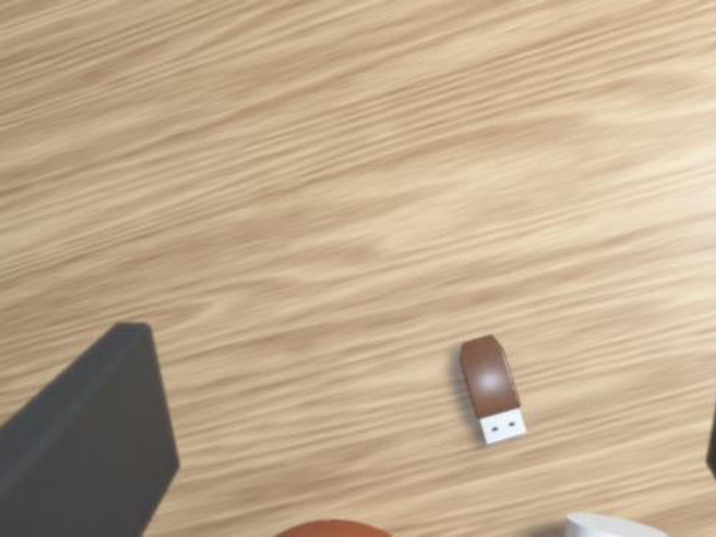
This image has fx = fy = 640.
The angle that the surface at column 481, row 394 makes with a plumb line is 89 deg.
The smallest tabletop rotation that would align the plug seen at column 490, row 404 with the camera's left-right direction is 75 deg.
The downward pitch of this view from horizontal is 73 deg.
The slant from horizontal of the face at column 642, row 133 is 0 deg.
